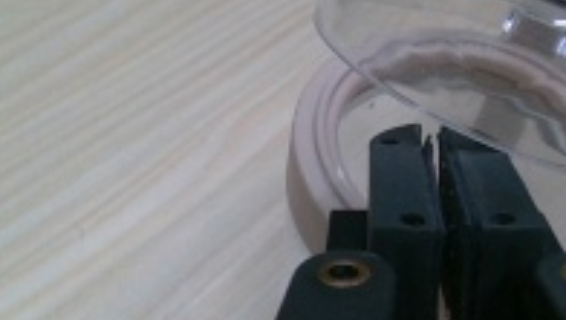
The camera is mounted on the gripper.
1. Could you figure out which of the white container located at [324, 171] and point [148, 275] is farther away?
Point [148, 275] is the more distant one.
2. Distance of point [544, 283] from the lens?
I'd say 68 mm.
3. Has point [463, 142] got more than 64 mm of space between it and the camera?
yes
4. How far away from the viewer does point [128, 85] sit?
Roughly 272 mm.
